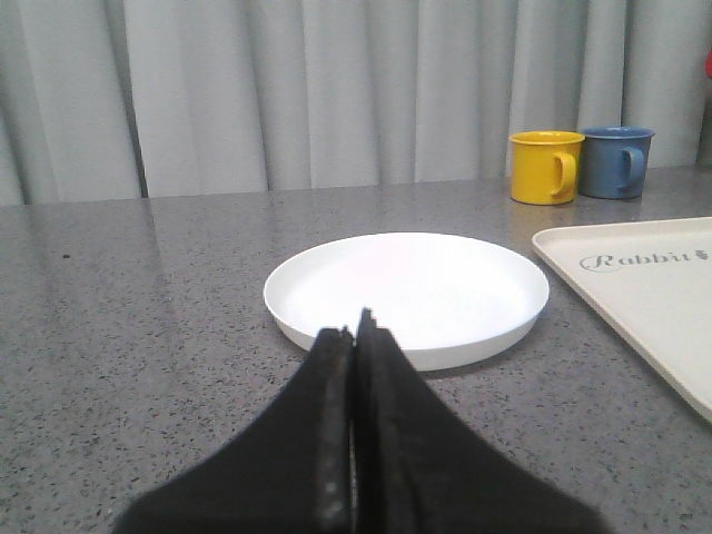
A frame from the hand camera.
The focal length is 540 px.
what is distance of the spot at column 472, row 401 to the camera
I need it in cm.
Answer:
26.9 cm.
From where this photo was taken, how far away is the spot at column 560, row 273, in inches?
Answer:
15.5 in.
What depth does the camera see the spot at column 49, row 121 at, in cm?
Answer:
64.9 cm.
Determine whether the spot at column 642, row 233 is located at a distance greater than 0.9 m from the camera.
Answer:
Nope.
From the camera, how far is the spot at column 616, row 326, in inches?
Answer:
12.5 in.
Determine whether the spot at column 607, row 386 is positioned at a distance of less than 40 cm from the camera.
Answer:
Yep.
